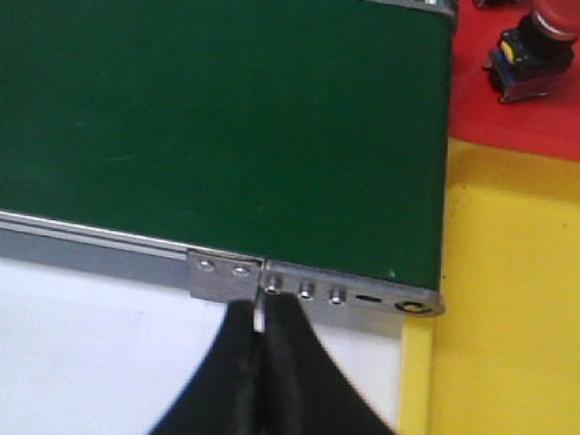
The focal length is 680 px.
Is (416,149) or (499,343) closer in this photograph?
(416,149)

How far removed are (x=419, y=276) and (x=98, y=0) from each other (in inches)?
8.03

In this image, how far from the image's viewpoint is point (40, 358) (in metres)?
0.334

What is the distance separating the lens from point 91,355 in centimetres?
33.8

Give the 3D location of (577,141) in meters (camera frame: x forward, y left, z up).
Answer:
(0.376, -0.156, 0.042)

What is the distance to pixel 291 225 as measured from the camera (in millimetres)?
300

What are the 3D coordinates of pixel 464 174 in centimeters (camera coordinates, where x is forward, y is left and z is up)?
(38.8, -9.8, 2.5)

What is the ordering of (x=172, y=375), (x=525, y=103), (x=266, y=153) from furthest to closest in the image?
(x=525, y=103), (x=172, y=375), (x=266, y=153)

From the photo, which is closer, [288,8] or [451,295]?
[288,8]

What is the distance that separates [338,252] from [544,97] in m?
0.204

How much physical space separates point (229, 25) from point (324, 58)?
5.1 cm

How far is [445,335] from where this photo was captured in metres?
0.360

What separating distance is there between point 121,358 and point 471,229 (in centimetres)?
19.9

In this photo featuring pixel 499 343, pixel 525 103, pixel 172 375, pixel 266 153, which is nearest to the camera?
pixel 266 153

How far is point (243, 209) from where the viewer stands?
0.982ft

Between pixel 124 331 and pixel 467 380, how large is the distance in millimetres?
174

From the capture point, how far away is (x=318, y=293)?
0.302 metres

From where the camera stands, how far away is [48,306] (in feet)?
1.129

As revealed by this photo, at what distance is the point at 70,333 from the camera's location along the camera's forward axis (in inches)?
13.39

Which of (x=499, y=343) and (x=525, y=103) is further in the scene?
(x=525, y=103)

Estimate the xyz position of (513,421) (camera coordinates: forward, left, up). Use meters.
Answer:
(0.348, -0.108, -0.099)

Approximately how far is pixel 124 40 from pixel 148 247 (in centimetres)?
10.5

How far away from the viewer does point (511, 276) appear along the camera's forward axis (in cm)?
37.6
